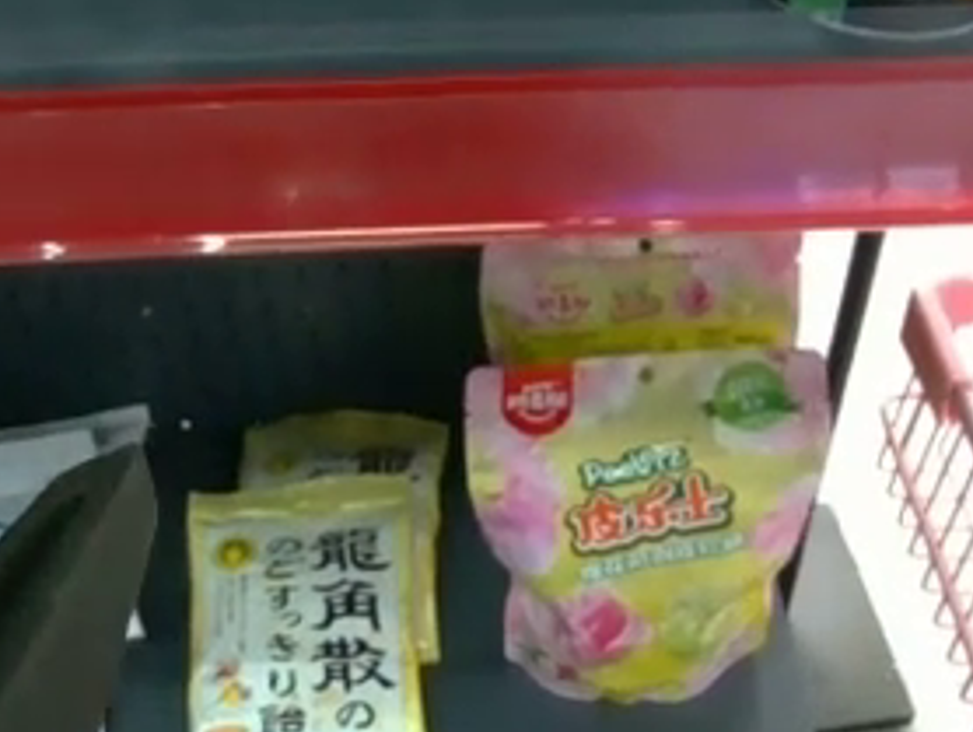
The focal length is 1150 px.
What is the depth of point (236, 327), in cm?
71.9
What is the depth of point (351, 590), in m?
0.656
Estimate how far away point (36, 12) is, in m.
0.292
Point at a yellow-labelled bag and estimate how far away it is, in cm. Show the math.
Location: (306, 653)
Edges: (192, 639), (412, 625)
Size in the image = sqrt((412 - 192)^2 + (639 - 625)^2) = 220 px
Real size: about 12.3 cm
Depth = focal length * real size / size in the image = 1150 * 12.3 / 220 = 64.3 cm
